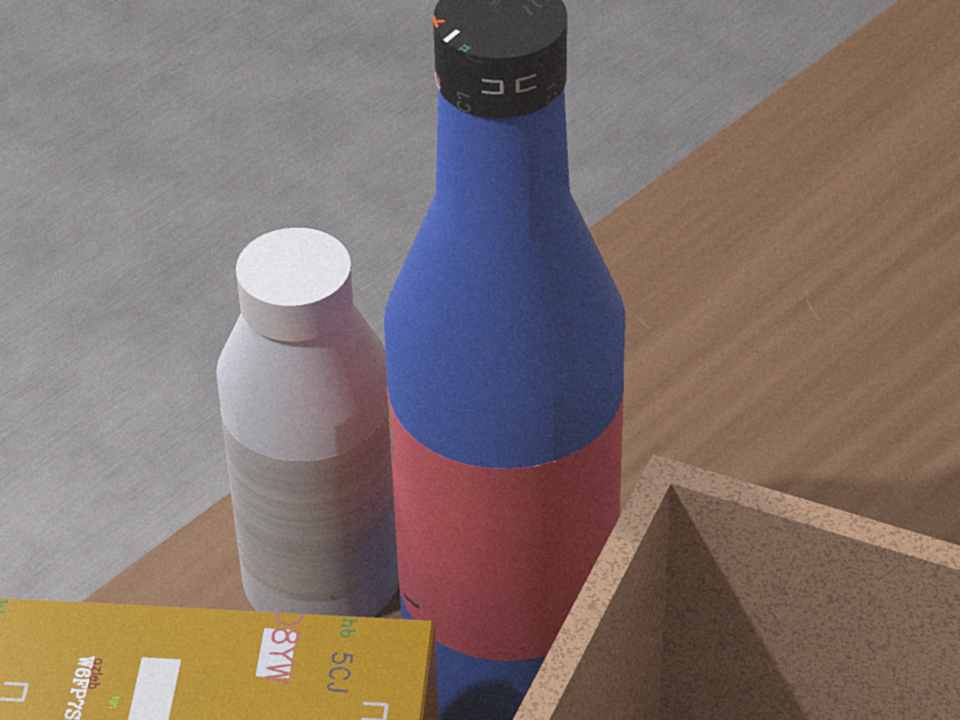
closer one? the bottle located at <307, 433> / the point at <444, 18>
the point at <444, 18>
Depth reading at the point at <649, 626> (centimetres)? A rough figure will do. Write numbers in words.
sixty-six centimetres
From the camera's viewpoint, is the point at <581, 80> closer in than the point at <241, 577>?
no
Need depth of the point at <330, 264> from the camera. Answer in centimetres. A rough figure will do. Write numbers in words.
sixty-nine centimetres
Camera distance of the point at <5, 429> (centimetres)? A rough figure will do. Write numbers in words.
one hundred eighty-one centimetres
If I'm looking through this camera, how far away is the point at <621, 232> (centimetres)? A rough figure will do. Write numbers in words.
eighty-eight centimetres
